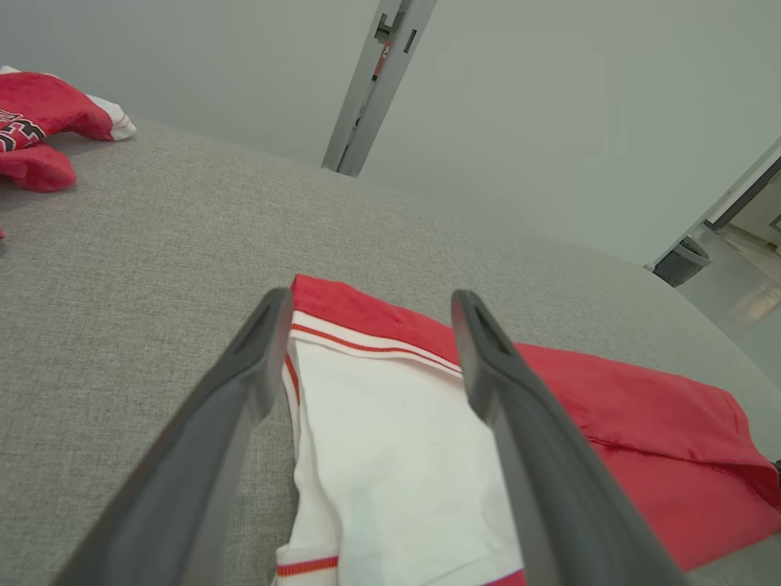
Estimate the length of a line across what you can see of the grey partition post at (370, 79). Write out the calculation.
Real size ≈ 7.4 cm
Edge pixels: (354, 73), (395, 90)
Apparent size = √((395 - 354)² + (90 - 73)²) = 44 px
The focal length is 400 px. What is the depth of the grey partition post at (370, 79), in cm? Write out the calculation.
Depth = focal length · real size / apparent size = 400 · 7.4 / 44 = 67.3 cm
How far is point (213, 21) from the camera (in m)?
0.543
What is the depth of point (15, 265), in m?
0.192
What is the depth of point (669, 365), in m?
0.385
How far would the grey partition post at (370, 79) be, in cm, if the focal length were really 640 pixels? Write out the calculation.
Depth = focal length · real size / apparent size = 640 · 7.4 / 44 = 107.6 cm
